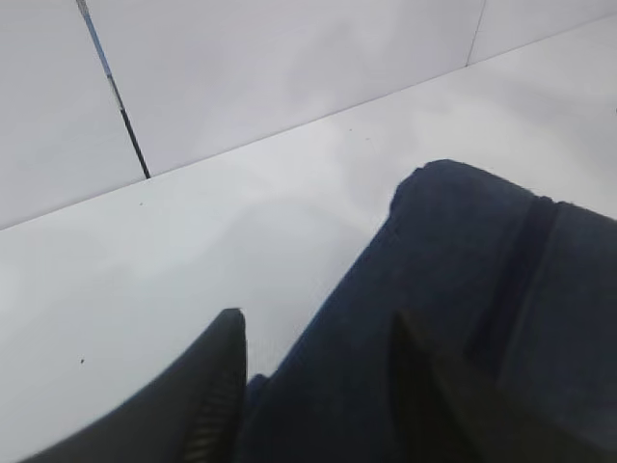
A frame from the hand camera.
the point at <254, 45> camera distance: 42.2 centimeters
d(the point at <527, 310>, the point at <349, 343>): 6.1 centimeters
the point at <57, 189> depth (from camera): 42.2 centimeters
true distance the point at <526, 275> to the point at <57, 189>: 39.4 centimeters
viewer distance to the point at <424, 378>: 8.7 centimeters
nearer item, the point at <526, 275> vs the point at <32, 174>: The point at <526, 275>
depth to the point at <349, 343>: 15.1 centimeters
camera depth of the point at <527, 310>: 15.9 centimeters
